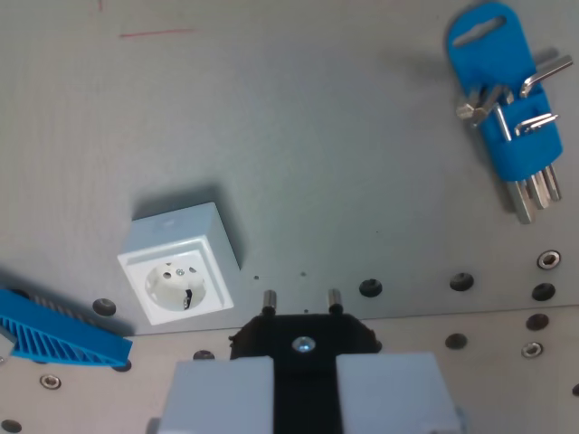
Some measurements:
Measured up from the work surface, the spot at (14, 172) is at 0 centimeters.
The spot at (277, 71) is 0 centimeters above the work surface.
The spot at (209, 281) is 5 centimeters above the work surface.
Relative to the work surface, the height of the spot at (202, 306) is 5 centimeters.
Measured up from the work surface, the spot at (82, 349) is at 3 centimeters.
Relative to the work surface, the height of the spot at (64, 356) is 3 centimeters.
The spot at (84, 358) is 3 centimeters above the work surface.
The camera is 35 centimeters above the work surface.
